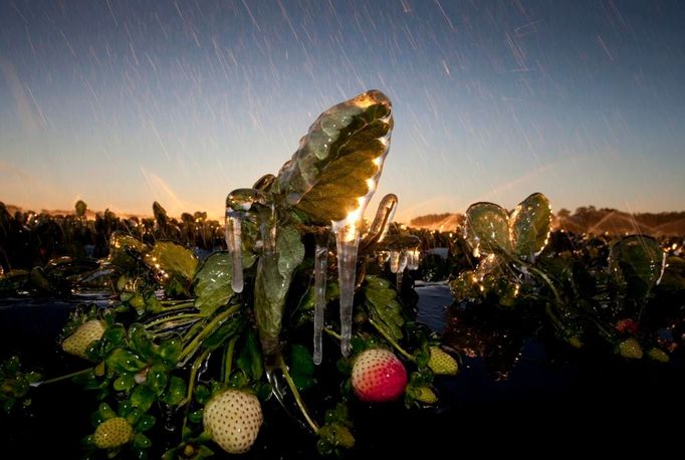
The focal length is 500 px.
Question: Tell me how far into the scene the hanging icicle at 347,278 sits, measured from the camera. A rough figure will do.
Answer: Roughly 300 mm.

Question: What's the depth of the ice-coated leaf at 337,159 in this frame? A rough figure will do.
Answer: The depth is 264 mm.

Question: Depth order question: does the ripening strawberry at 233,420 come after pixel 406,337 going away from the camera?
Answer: no

